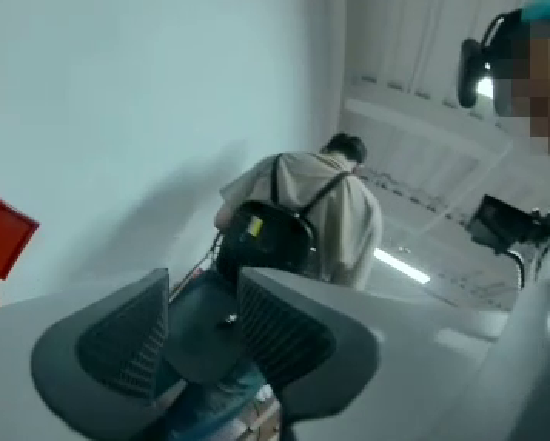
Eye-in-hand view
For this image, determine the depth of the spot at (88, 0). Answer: ~22.7 cm
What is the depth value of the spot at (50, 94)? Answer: ~28.0 cm
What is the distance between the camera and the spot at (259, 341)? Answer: ~11.9 cm
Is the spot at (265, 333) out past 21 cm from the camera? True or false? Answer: false
